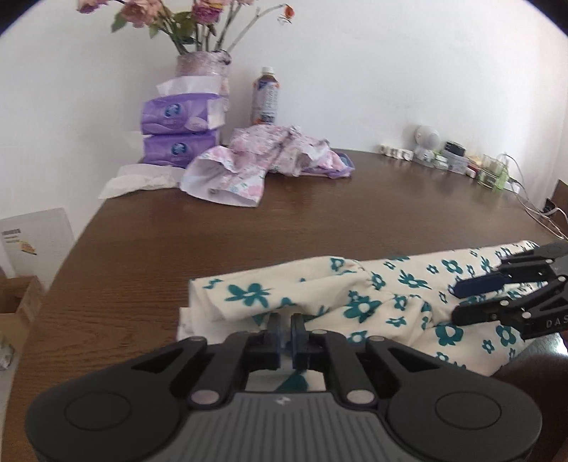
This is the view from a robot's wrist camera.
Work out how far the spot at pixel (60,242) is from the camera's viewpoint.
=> Around 68.5 centimeters
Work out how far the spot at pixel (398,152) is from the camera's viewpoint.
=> Around 71.9 centimeters
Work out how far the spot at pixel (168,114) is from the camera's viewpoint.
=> Around 37.4 centimeters
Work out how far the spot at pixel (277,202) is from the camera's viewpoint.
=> Around 36.6 centimeters
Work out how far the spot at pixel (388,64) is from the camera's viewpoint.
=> Around 58.1 centimeters
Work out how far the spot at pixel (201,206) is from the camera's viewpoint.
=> Around 33.8 centimeters
